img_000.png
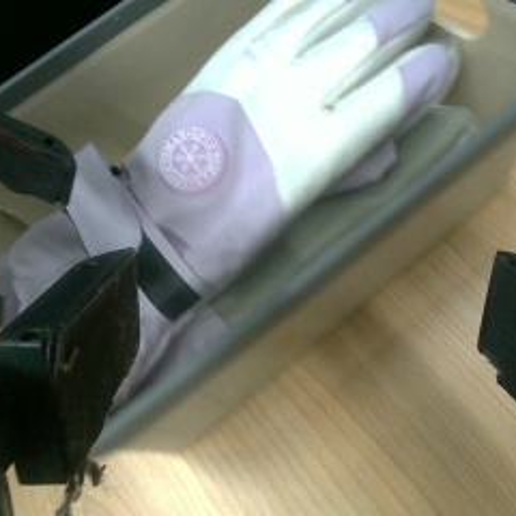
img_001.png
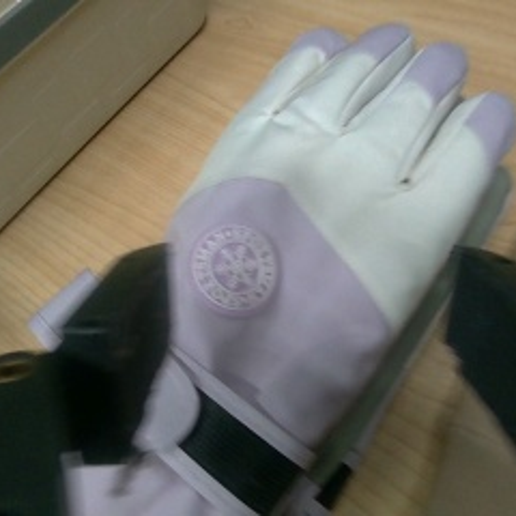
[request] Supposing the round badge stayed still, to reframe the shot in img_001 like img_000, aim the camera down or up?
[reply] down
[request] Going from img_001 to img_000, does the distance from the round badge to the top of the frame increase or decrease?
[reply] decrease
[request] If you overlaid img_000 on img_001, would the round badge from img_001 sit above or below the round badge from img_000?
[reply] below
